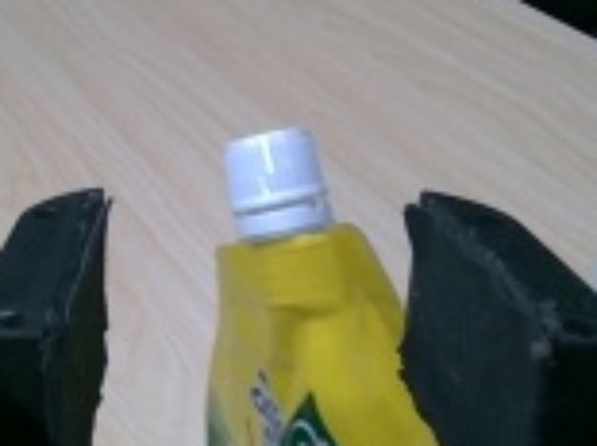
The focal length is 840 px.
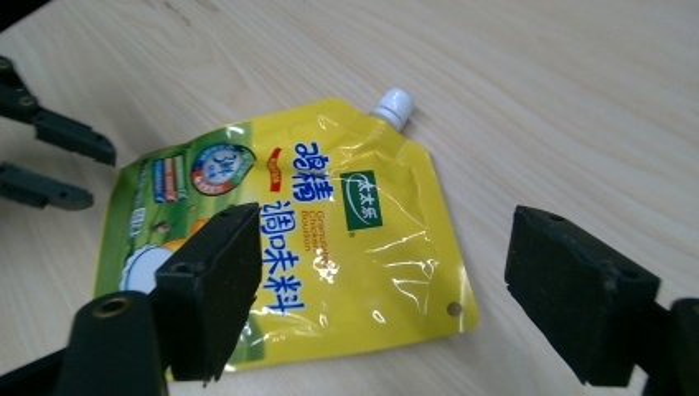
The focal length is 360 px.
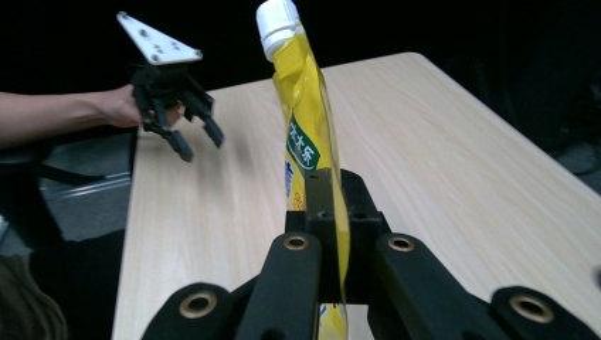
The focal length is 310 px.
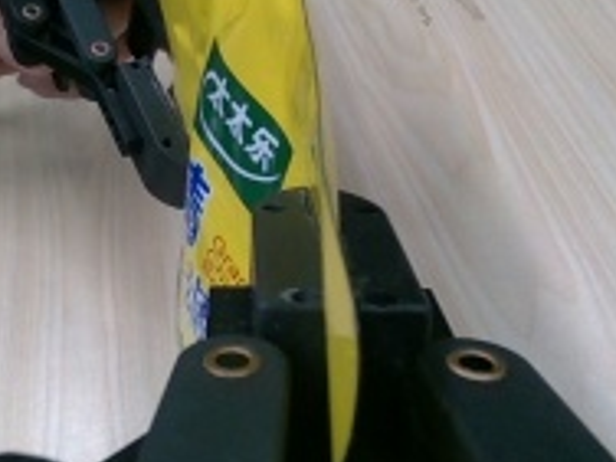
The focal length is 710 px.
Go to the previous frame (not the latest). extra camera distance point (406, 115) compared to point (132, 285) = 0.173 meters.
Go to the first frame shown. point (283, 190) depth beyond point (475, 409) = 0.079 meters.
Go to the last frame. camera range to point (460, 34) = 0.372 meters.
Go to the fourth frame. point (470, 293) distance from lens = 0.280 meters.
